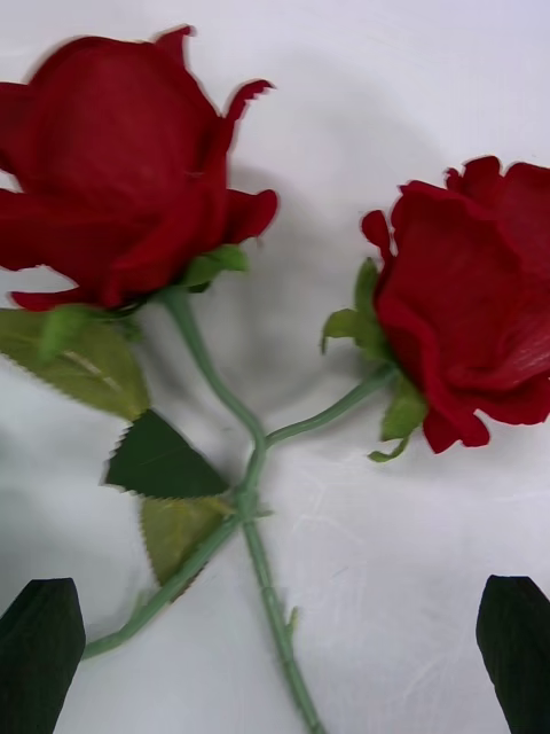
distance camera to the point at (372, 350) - 0.144 meters.
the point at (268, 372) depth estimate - 0.175 meters.
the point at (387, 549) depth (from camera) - 0.183 meters.
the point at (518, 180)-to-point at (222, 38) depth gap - 0.051 meters.
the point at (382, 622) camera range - 0.185 meters.
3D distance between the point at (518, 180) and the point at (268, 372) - 0.101 meters.
